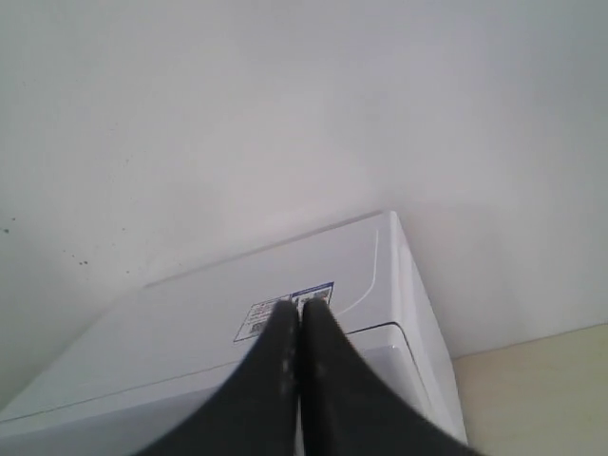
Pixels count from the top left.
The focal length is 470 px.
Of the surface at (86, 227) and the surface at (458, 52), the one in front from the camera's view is the surface at (458, 52).
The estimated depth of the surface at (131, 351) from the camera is 51 centimeters.
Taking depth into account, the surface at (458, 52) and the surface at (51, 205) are 63 centimeters apart.
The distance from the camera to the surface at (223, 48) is 61 centimeters.
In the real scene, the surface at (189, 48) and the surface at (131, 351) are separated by 38 centimeters, point to point.
